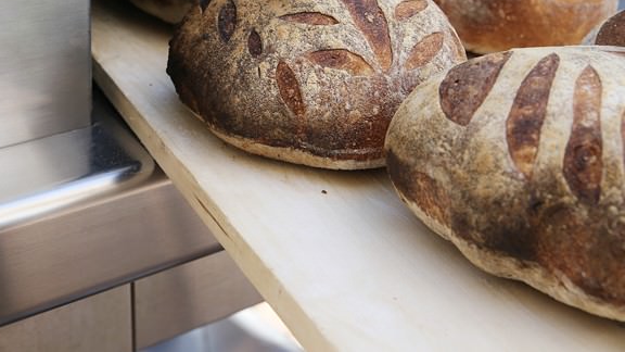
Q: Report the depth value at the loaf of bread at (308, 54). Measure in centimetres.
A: About 95.3 centimeters
